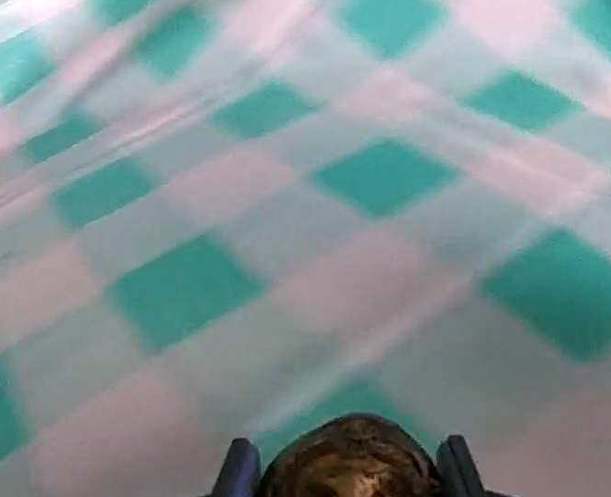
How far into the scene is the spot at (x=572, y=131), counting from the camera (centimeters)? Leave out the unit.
29.1
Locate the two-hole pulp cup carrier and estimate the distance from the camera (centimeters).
not in frame
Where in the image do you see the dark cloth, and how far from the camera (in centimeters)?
not in frame
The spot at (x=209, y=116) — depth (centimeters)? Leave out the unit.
36.6
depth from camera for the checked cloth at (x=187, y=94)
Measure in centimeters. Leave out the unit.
39.2
